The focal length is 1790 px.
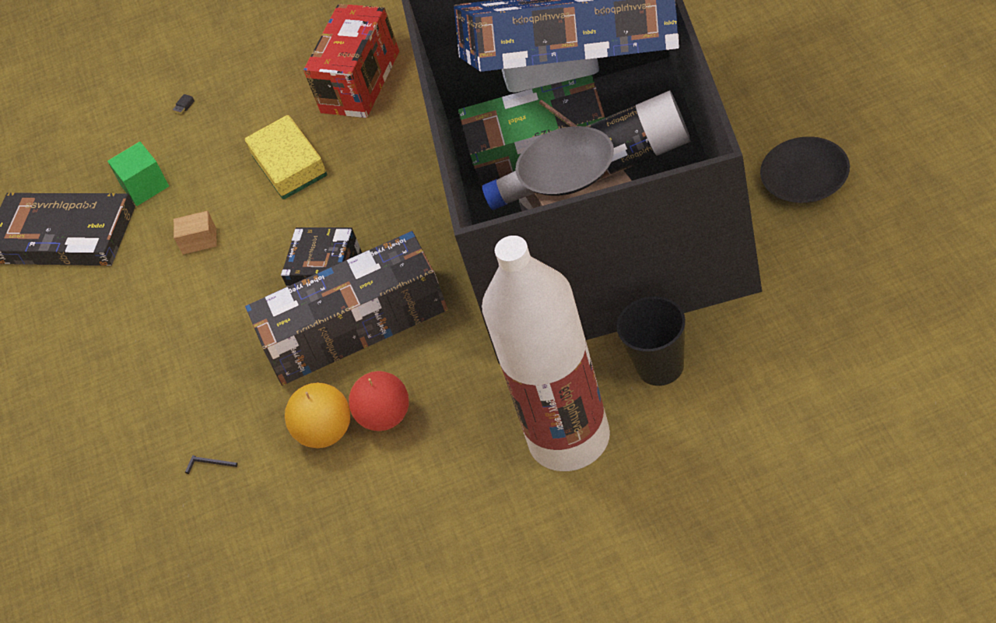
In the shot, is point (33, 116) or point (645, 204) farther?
point (33, 116)

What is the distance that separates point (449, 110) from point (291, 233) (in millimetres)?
249

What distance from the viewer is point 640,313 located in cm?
189.7

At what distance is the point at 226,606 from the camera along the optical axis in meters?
1.848

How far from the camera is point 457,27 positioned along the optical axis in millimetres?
2012

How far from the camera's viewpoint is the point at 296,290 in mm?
2004

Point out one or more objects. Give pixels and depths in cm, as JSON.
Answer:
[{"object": "bottle", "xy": [545, 359], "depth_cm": 171.7}]

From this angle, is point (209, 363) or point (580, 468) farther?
point (209, 363)

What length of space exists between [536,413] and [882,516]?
35.5cm

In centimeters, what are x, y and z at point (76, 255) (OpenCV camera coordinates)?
(-51.5, -6.8, 218.3)

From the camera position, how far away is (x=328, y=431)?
1909mm

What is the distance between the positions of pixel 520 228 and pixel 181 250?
540 millimetres

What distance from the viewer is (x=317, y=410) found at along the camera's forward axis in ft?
6.246

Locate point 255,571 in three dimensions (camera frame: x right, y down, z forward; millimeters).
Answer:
(-253, 272, 1867)

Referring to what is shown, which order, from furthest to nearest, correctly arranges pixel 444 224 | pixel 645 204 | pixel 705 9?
pixel 705 9 → pixel 444 224 → pixel 645 204

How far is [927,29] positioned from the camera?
215.2 centimetres

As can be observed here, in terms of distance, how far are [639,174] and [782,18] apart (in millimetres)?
299

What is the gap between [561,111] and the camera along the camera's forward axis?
206.3 centimetres
